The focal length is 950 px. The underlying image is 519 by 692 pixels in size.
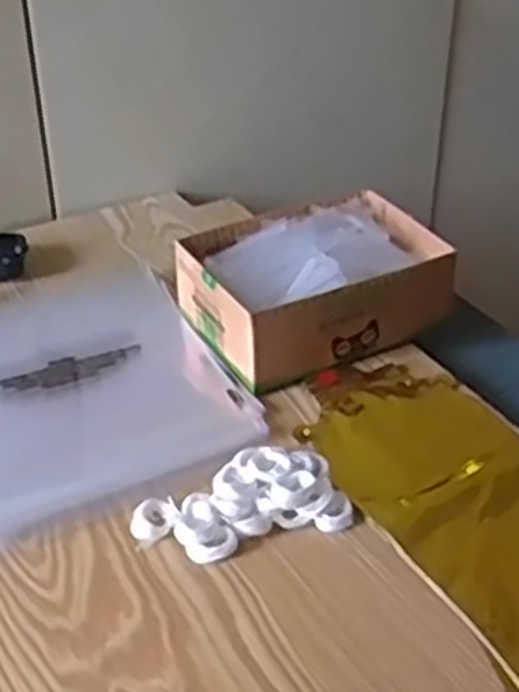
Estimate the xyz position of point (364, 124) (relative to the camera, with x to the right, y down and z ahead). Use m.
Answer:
(0.117, -0.248, 1.045)

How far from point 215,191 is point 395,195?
23.2 cm

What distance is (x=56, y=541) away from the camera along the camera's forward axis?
1.934 feet

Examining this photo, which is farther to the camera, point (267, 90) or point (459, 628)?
point (267, 90)

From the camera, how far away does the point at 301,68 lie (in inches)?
38.47

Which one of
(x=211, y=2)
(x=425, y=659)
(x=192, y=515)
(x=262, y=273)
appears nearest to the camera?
(x=425, y=659)

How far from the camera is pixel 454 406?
68.4 centimetres

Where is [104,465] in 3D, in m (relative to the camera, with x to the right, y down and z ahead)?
(-0.103, 0.079, 0.652)

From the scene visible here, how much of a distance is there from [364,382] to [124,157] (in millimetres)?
380

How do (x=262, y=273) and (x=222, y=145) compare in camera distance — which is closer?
(x=262, y=273)

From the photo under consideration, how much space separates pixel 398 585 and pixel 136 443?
208 millimetres

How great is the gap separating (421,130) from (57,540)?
0.694 metres

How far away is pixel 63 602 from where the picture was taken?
21.87 inches

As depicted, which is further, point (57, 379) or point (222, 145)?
point (222, 145)

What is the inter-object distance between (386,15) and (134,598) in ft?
2.275

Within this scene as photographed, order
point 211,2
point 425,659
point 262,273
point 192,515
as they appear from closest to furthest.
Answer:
point 425,659 → point 192,515 → point 262,273 → point 211,2

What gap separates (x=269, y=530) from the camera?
0.590 metres

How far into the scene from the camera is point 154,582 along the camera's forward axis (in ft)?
1.853

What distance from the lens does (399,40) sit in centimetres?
102.0

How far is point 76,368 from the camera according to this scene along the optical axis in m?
0.725

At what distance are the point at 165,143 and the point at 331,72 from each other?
0.198 m

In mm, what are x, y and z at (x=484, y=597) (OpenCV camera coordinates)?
(129, 143, 549)

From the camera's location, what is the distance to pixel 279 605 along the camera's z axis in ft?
1.809
